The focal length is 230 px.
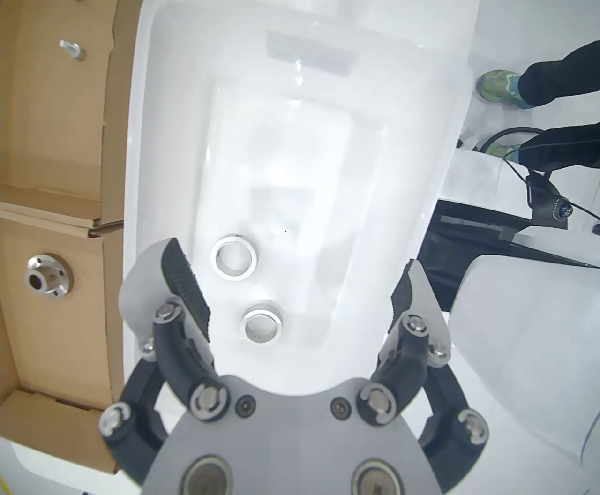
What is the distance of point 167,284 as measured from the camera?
0.291 feet

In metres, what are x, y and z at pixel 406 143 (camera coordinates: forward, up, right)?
(0.221, 0.108, 0.115)

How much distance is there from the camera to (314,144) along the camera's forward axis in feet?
0.721

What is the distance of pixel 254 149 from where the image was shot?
0.722 feet

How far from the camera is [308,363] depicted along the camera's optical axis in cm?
29.0

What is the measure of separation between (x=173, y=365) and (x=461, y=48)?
0.334 m

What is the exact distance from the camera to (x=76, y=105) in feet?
0.666

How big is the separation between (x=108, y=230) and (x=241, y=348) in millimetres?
194

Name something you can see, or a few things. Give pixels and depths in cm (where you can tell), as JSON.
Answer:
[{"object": "narrower ring", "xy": [261, 323]}, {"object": "white tabletop", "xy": [519, 337], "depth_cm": 21.0}, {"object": "wider ring", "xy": [234, 258]}, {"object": "flanged hub", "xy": [48, 281], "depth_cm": 23.9}]

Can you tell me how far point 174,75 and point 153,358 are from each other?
9.75 inches

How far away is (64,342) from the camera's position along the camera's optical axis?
273mm

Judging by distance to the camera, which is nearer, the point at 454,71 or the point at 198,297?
the point at 198,297

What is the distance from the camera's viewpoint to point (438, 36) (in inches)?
7.68

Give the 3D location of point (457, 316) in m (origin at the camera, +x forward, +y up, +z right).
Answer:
(0.308, -0.093, 0.234)

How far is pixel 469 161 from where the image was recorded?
56.1 centimetres

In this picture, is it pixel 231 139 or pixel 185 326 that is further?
pixel 231 139

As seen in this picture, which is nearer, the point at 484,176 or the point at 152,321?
the point at 152,321

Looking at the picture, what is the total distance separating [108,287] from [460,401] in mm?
254
